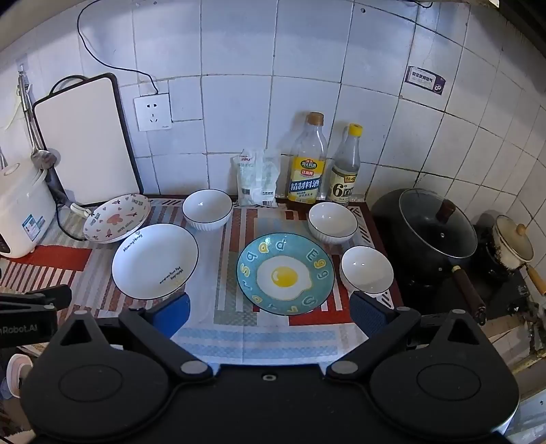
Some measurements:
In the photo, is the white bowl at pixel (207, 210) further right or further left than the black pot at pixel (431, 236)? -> left
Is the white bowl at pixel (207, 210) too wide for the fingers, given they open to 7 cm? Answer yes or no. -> Yes
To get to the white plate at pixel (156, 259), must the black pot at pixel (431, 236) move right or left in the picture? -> left
